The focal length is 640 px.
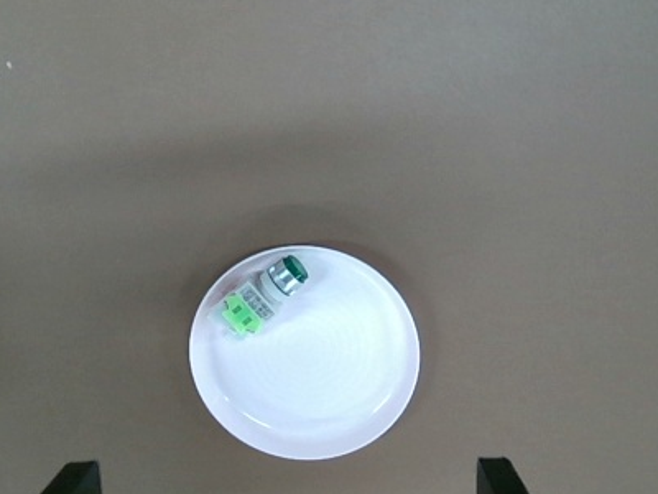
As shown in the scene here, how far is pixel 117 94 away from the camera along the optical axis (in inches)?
18.87

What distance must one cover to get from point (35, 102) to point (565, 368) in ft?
1.532

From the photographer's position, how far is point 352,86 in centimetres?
46.9

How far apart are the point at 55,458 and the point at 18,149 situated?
27.2 centimetres

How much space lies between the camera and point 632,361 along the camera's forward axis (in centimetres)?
51.2

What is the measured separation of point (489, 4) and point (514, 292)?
0.714 ft

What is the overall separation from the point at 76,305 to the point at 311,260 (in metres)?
0.200

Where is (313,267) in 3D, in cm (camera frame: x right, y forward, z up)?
(-1.2, 49.9, -1.6)

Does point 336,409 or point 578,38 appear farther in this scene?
point 336,409

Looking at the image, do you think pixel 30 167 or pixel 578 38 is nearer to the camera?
pixel 578 38

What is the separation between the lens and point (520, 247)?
493 millimetres

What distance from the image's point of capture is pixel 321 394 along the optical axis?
20.85 inches

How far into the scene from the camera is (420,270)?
1.647ft

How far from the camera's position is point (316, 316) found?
51.3 cm

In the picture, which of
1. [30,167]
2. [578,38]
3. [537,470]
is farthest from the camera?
[537,470]

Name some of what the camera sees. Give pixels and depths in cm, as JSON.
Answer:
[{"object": "pink plate", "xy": [328, 394], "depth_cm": 52.9}]

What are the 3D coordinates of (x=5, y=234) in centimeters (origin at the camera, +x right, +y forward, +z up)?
(-26.1, 51.2, 1.0)

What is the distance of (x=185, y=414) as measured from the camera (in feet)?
1.786
